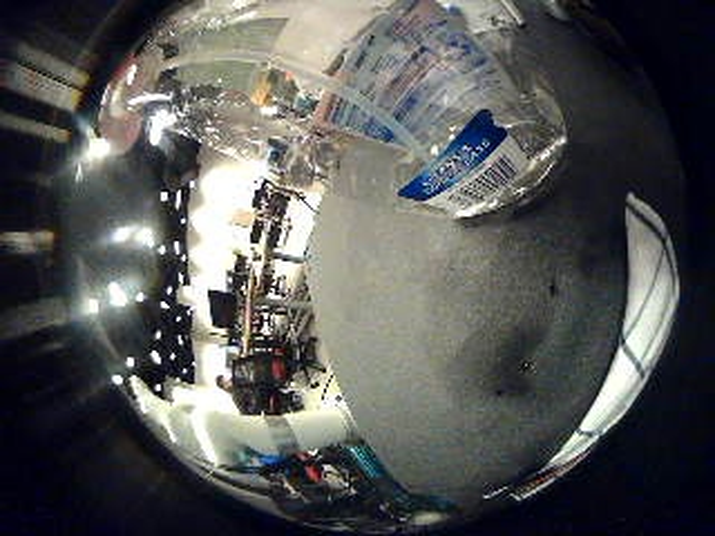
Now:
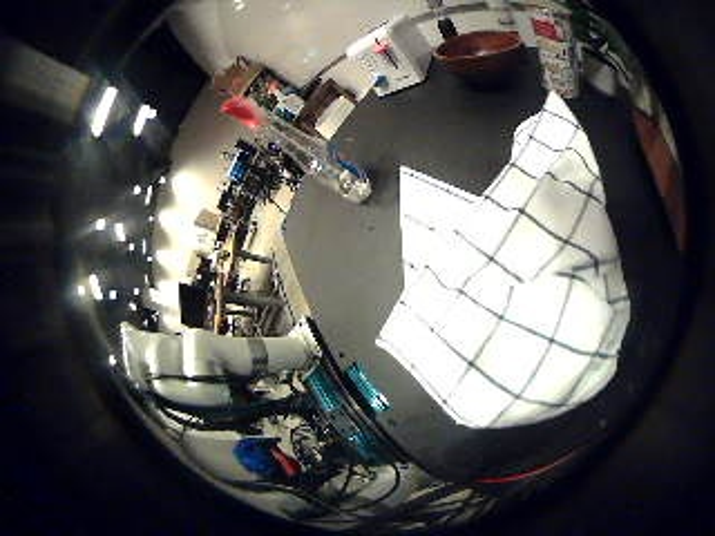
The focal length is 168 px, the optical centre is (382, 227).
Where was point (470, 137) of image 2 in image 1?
out of view
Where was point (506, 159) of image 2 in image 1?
out of view
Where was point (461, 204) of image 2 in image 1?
out of view
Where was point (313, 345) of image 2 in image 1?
[357, 430]
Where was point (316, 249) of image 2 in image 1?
[360, 336]
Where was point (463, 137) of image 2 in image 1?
out of view
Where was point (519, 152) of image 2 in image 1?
out of view
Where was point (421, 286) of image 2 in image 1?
out of view
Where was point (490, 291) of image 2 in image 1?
out of view
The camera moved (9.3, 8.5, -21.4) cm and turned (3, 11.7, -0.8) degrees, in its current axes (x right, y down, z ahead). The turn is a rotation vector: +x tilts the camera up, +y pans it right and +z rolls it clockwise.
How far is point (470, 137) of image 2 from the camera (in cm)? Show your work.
Match in image 1: out of view, so can't triangulate
Depth ≈ 23.1 cm
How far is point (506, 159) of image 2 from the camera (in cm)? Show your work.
Match in image 1: out of view, so can't triangulate
Depth ≈ 18.6 cm
